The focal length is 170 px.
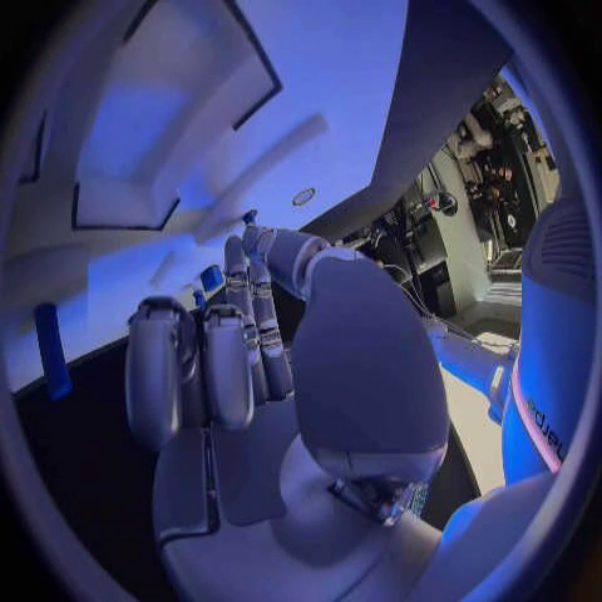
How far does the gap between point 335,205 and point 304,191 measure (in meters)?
0.108

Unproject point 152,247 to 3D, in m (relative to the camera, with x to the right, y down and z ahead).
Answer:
(-0.101, -0.030, 0.090)

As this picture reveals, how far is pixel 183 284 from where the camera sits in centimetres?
17.6

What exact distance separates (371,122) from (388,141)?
0.048m

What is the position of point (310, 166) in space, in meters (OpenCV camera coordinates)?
(0.010, -0.079, 0.108)

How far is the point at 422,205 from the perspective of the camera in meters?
1.046

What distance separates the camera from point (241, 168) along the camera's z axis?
8.1 cm

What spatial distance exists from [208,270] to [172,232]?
0.080 m

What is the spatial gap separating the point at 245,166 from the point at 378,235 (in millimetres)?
1392

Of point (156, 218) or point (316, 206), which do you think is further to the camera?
point (316, 206)

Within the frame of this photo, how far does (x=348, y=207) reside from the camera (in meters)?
0.276

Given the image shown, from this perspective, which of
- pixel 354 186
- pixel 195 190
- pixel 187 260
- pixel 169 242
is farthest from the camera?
pixel 354 186

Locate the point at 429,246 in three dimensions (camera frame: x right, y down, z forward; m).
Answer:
(1.095, -0.361, 1.104)

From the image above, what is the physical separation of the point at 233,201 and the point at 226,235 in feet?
0.129

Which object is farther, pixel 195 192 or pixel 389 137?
pixel 389 137

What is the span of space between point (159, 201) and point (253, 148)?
0.167 ft

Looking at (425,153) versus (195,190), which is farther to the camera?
(425,153)

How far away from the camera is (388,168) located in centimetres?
18.1

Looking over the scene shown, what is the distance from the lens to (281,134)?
0.073 m

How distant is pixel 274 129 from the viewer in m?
0.067

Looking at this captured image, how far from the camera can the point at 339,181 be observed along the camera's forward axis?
15.7 centimetres

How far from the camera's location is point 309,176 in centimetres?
12.0

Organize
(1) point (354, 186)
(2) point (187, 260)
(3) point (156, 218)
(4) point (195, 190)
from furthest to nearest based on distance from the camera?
(1) point (354, 186), (2) point (187, 260), (4) point (195, 190), (3) point (156, 218)
